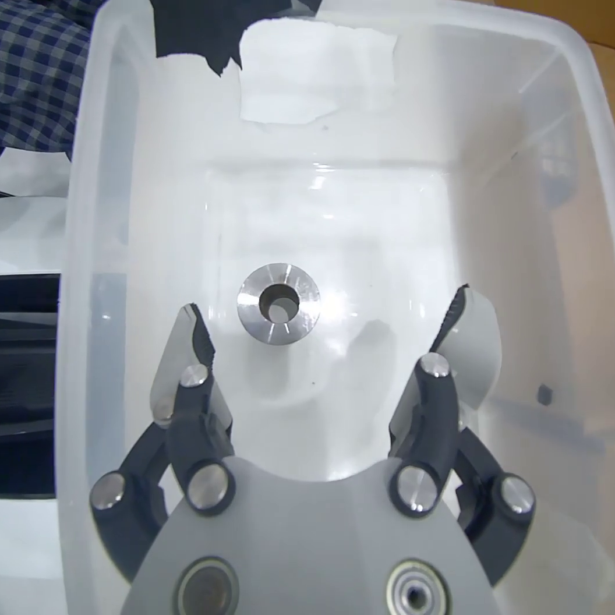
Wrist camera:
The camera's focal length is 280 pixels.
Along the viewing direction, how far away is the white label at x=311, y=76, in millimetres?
125
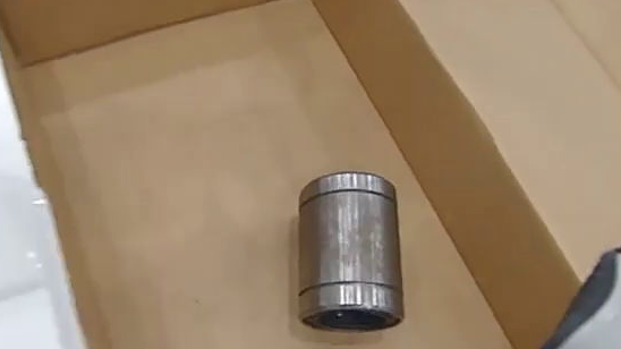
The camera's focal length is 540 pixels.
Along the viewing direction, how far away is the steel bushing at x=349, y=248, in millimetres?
253
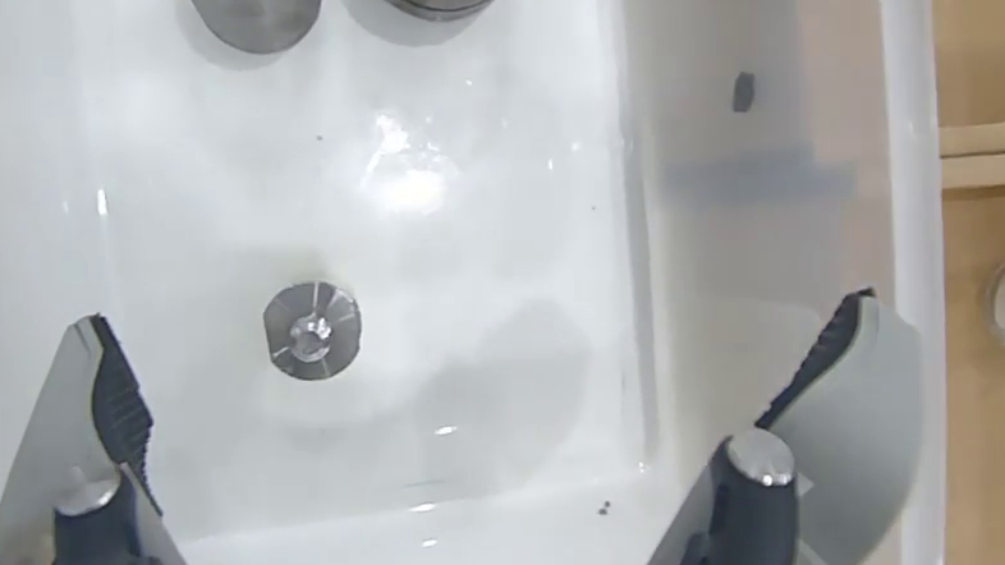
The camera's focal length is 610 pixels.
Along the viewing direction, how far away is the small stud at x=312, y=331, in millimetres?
149
